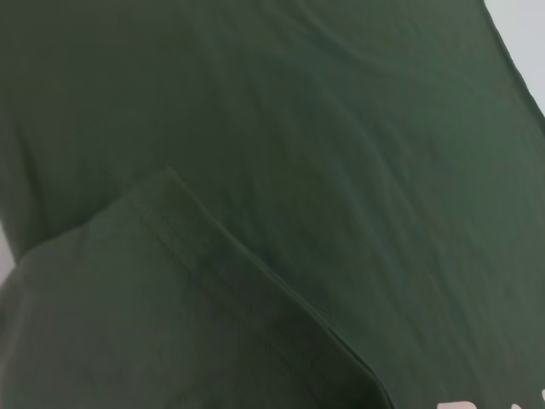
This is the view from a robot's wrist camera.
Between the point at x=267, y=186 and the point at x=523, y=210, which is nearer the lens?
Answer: the point at x=267, y=186
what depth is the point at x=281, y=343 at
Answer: roughly 9.8 inches
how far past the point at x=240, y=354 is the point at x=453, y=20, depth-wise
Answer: roughly 11.6 inches
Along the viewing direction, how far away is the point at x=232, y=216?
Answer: roughly 10.7 inches
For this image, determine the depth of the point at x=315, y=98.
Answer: roughly 14.0 inches
